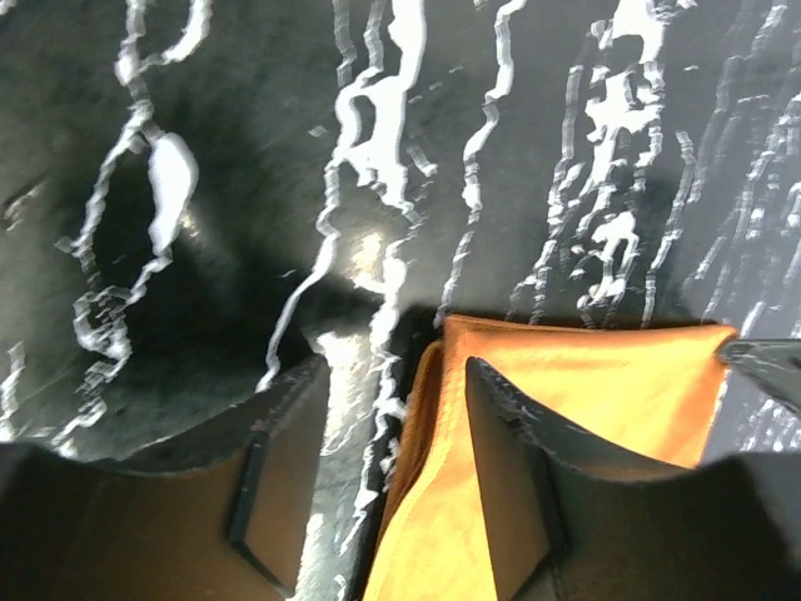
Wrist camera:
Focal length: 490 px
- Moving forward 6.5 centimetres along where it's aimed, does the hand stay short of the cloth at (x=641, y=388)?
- no
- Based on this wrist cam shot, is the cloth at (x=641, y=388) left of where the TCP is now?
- no
